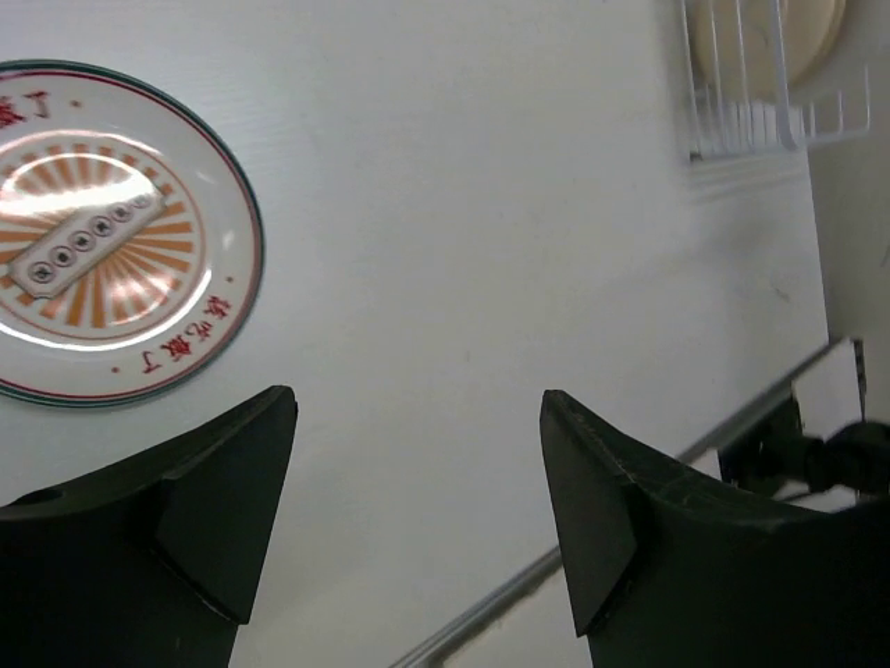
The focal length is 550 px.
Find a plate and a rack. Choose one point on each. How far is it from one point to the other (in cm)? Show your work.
Plate: at (131, 228), depth ≈ 30.8 cm
Rack: at (743, 125), depth ≈ 65.2 cm
Offset across the image ≈ 57.8 cm
Depth offset = 65.2 - 30.8 = 34.4 cm
Straight-line distance = √(offset across the image² + depth offset²) = √(57.8² + 34.4²) = 67.3 cm
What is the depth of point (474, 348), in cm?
44.6
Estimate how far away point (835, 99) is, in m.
0.760
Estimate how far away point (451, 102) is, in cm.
42.7
